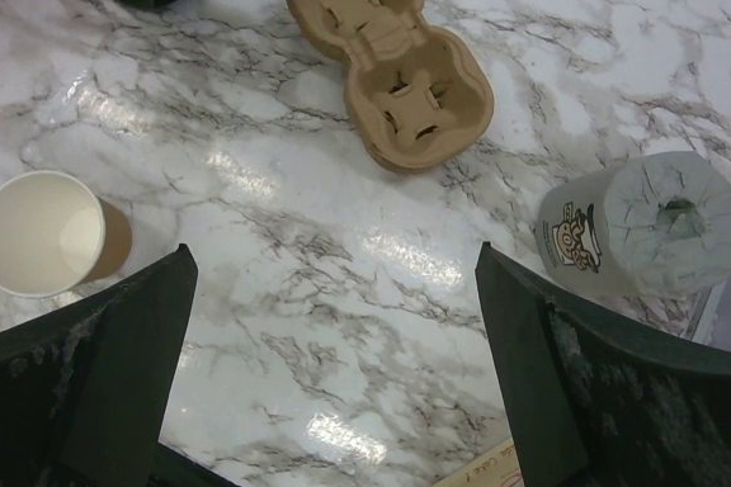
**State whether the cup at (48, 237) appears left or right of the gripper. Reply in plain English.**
For the cup at (48, 237), it's left.

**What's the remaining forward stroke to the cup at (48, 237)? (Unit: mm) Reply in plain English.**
About 168 millimeters along the axis.

